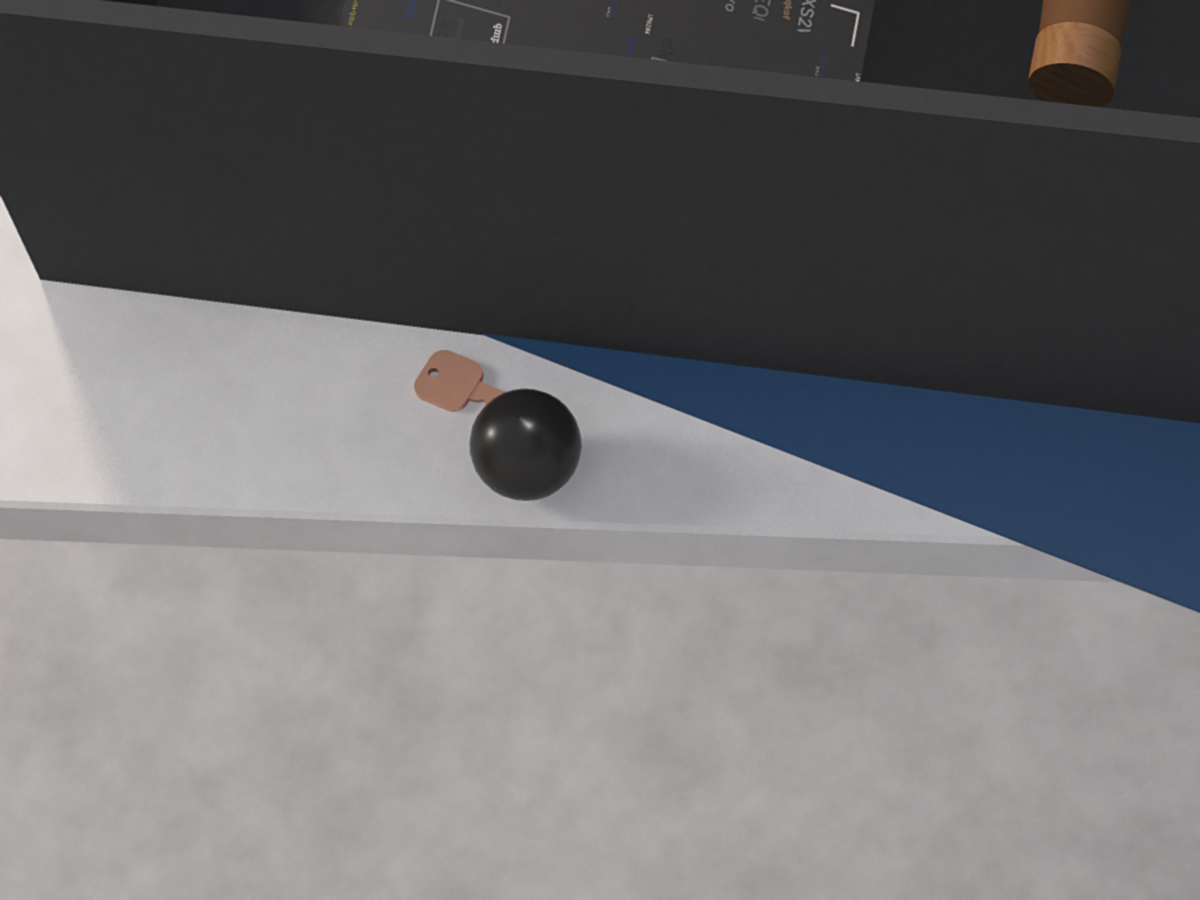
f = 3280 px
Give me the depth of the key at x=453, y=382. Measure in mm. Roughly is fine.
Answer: From the lens, the key at x=453, y=382 is about 1199 mm away.
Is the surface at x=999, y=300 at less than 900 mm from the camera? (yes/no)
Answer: no
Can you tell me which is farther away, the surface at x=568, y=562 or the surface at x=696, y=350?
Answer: For the surface at x=568, y=562 versus the surface at x=696, y=350, the deeper object is the surface at x=568, y=562.
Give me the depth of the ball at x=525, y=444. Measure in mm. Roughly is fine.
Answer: The ball at x=525, y=444 lies at roughly 1142 mm from the camera.
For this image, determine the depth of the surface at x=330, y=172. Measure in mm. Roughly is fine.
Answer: In camera coordinates, the surface at x=330, y=172 has a depth of 1137 mm.
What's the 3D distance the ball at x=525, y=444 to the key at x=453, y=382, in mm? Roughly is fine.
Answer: The distance from the ball at x=525, y=444 to the key at x=453, y=382 is 67 mm.
